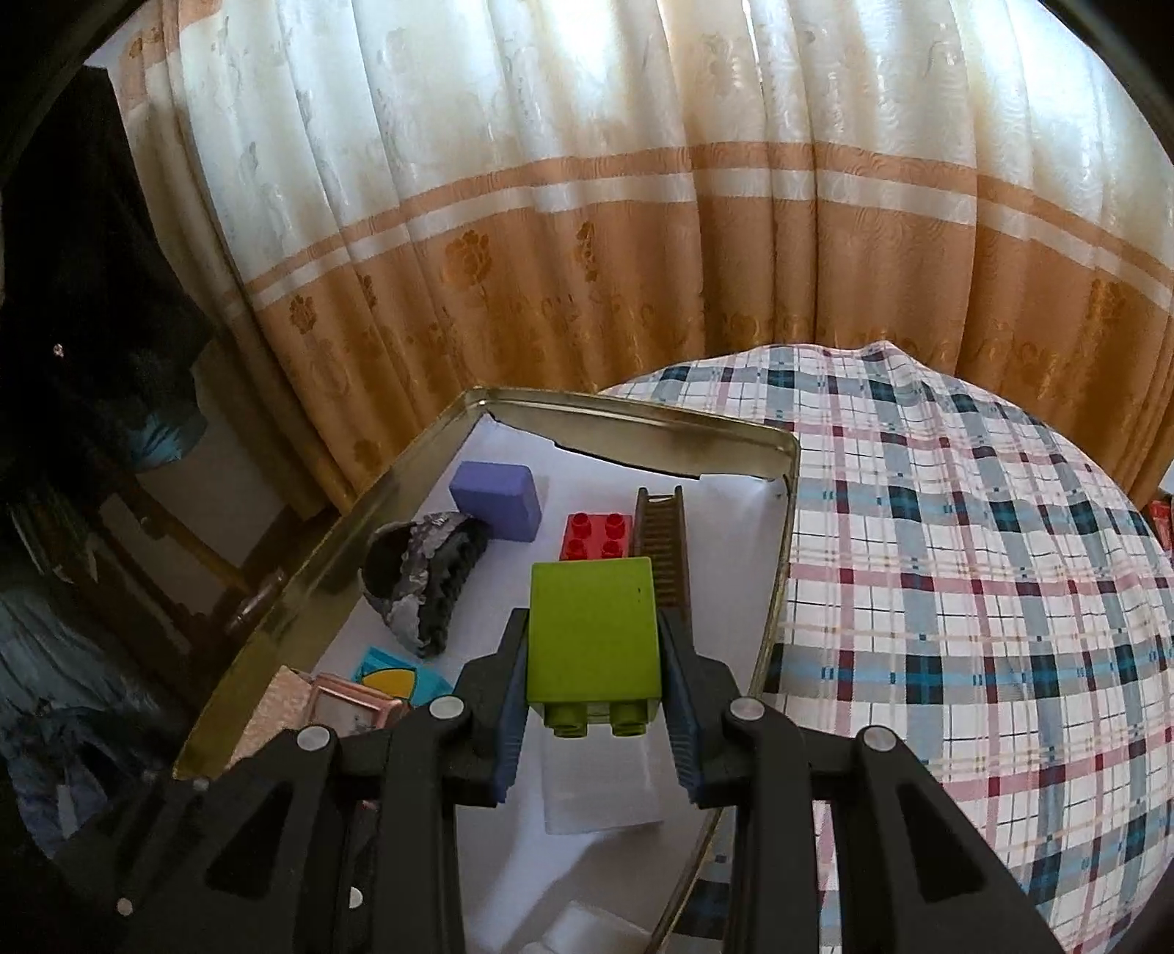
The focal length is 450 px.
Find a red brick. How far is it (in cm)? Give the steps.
Position in the image: (599, 536)
Opposite edges: (563, 536), (630, 536)
Apparent size = 630 − 563 = 67 px
Real size ≈ 3.1 cm
Distance = focal length × real size ÷ apparent size = 450 × 3.1 ÷ 67 = 20.8 cm
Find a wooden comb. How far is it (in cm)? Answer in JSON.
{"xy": [663, 544], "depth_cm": 20.5}
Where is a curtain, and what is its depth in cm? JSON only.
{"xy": [588, 220], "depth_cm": 45.2}
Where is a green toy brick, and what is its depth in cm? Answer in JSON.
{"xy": [593, 636], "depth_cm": 10.5}
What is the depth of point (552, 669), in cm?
10.1
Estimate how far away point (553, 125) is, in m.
0.358
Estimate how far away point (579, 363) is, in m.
0.568
